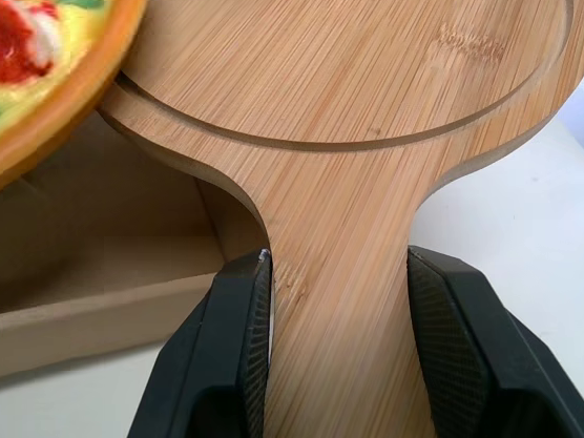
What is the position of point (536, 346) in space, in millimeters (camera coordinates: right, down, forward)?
(38, 20, 62)

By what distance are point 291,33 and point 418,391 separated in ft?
0.390

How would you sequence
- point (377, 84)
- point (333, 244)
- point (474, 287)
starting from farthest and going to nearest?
point (377, 84) > point (333, 244) > point (474, 287)

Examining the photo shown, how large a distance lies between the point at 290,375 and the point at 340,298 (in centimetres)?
2.0

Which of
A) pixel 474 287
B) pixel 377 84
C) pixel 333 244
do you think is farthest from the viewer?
pixel 377 84

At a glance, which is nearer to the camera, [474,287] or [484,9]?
[474,287]

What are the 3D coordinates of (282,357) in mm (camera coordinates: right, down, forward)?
(-2, 30, 88)

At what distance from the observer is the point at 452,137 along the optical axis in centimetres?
12.1

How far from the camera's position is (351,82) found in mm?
131

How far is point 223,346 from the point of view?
2.55 inches

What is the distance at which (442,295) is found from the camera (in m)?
0.073

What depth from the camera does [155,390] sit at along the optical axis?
0.200 feet

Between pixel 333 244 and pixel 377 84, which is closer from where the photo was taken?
pixel 333 244

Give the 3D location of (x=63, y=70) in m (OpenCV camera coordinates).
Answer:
(-0.063, -0.041, 0.115)

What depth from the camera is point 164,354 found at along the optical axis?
0.215 feet

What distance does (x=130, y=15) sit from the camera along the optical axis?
12.4 centimetres

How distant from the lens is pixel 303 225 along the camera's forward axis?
0.349 ft

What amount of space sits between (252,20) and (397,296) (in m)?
0.108

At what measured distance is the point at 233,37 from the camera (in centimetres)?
14.1

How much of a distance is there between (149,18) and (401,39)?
0.086 m

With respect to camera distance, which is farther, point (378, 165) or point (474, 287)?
point (378, 165)

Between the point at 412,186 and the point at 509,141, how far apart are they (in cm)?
3.7

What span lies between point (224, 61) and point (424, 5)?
7.8 centimetres
